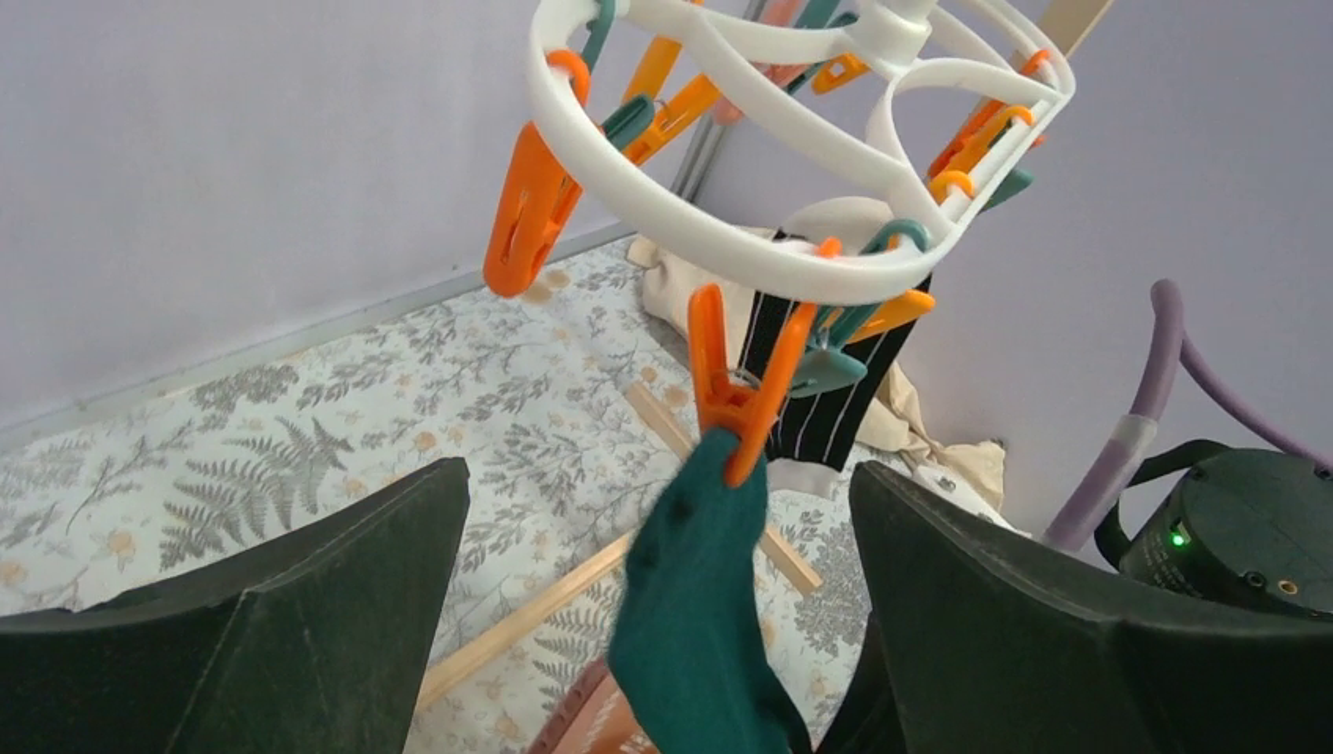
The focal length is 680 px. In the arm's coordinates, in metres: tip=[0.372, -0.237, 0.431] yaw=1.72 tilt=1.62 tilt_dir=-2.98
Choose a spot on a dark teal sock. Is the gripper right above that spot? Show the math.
Dark teal sock: at (706, 695)
Spot straight below the gripper: below the picture
Error right in the picture ≈ 0.049 m
Error up in the picture ≈ -0.012 m (measured in the arm's xy plane; from this camera angle, the point appears above the landing spot)
Picture right, in the arm's axes = (cos(yaw), sin(yaw)) = (cos(1.72), sin(1.72)) = (-0.149, 0.989)
Picture up, in the arm's axes = (-sin(yaw), cos(yaw)) = (-0.989, -0.149)
Move = error right · picture right + error up · picture up = 0.049 · (-0.149, 0.989) + (-0.012) · (-0.989, -0.149) = (0.005, 0.050) m
Target = tip + move = (0.372, -0.237) + (0.005, 0.050) = (0.377, -0.187) m
Length of the move = √(0.005² + 0.050²) = 0.050 m
Lined up (within 0.02 m)? 0.050 ≥ 0.02, so no
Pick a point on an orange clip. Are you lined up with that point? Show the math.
Orange clip: at (539, 197)
Spot straight below the gripper: below the picture
Error right in the picture ≈ -0.039 m
Error up in the picture ≈ 0.092 m
Picture right, in the arm's axes = (cos(yaw), sin(yaw)) = (cos(1.72), sin(1.72)) = (-0.149, 0.989)
Picture up, in the arm's axes = (-sin(yaw), cos(yaw)) = (-0.989, -0.149)
Move = error right · picture right + error up · picture up = -0.039 · (-0.149, 0.989) + 0.092 · (-0.989, -0.149) = (-0.085, -0.052) m
Target = tip + move = (0.372, -0.237) + (-0.085, -0.052) = (0.287, -0.289) m
Length of the move = √((-0.085)² + (-0.052)²) = 0.100 m
Lined up (within 0.02 m)? 0.100 ≥ 0.02, so no
